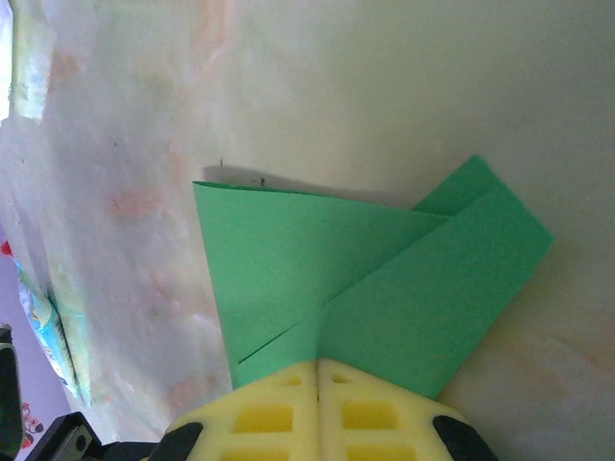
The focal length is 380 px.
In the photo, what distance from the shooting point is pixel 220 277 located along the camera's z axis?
0.115 m

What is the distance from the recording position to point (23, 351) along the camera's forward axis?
0.582 metres

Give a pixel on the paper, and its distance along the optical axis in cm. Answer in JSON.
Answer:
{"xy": [317, 259], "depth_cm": 8.5}

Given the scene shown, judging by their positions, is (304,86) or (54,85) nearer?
(304,86)

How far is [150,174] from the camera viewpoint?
13.3cm

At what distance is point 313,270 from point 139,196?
0.092 metres

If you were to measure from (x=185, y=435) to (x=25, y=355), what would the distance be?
27.39 inches

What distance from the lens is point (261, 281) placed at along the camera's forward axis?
3.99 inches

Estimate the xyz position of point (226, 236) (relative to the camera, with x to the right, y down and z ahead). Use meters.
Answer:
(-0.024, 0.002, 0.106)

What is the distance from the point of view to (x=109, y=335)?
248 mm

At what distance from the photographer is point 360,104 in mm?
66

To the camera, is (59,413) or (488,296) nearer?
(488,296)

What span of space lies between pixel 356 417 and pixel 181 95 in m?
0.093

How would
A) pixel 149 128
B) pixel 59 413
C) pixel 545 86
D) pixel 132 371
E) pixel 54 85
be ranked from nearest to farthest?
pixel 545 86, pixel 149 128, pixel 54 85, pixel 132 371, pixel 59 413

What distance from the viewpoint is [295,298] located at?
0.307ft

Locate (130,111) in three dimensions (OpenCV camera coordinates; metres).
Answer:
(-0.063, -0.042, 0.131)

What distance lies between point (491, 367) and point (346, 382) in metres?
0.029

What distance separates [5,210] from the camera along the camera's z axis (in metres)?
0.441
